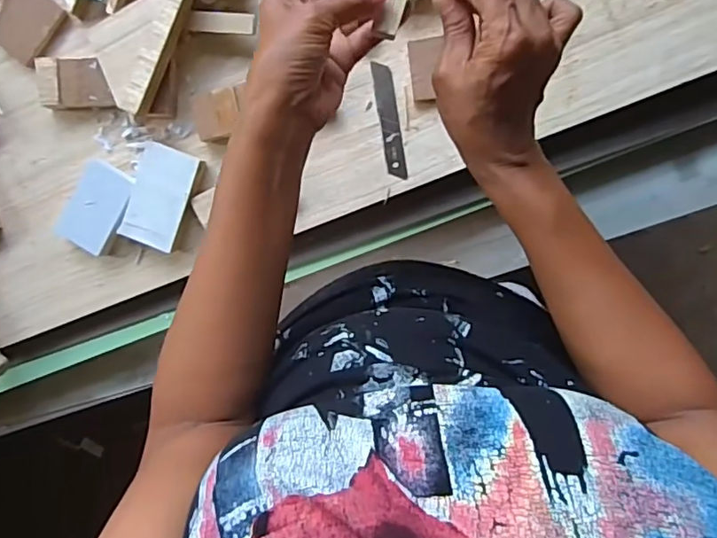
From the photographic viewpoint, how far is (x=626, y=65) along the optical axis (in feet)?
1.671

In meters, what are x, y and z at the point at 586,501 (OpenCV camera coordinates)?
(0.085, 0.088, 0.220)

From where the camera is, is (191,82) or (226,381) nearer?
(226,381)

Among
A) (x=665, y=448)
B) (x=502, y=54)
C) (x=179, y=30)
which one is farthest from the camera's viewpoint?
(x=179, y=30)

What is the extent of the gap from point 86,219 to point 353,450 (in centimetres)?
40.6

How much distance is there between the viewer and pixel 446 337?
351 millimetres

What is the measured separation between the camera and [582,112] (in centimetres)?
52.9

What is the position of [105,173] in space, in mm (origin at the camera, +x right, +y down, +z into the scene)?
(-232, -88, 520)

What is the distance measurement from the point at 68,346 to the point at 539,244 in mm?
485

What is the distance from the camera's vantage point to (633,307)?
368mm

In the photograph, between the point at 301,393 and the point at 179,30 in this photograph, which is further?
the point at 179,30

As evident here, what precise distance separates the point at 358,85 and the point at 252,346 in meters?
0.281

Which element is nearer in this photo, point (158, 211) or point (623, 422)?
point (623, 422)

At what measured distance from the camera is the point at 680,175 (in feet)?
1.879

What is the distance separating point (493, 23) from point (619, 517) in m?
0.255

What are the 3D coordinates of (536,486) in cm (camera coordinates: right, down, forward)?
(7.0, 8.6, 23.0)

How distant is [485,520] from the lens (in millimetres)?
224

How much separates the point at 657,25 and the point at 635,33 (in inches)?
0.71

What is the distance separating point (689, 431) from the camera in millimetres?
336

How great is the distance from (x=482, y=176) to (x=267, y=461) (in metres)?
0.227

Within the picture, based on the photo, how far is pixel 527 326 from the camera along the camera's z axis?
1.402 ft

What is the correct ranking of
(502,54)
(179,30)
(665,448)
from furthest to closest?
(179,30) > (502,54) > (665,448)

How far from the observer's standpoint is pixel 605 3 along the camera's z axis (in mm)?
511
